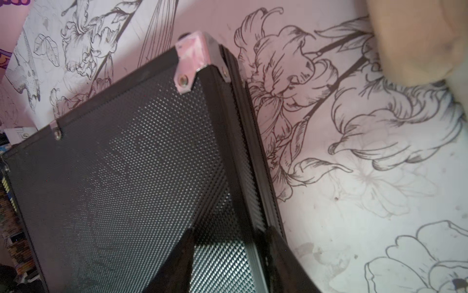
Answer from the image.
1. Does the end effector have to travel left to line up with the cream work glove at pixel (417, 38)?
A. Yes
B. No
B
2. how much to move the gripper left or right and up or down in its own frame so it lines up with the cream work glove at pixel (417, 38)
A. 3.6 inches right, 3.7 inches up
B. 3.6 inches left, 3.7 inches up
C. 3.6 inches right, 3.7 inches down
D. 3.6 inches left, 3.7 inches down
A
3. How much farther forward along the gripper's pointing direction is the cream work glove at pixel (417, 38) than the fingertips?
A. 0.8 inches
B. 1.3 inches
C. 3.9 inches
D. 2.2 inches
B
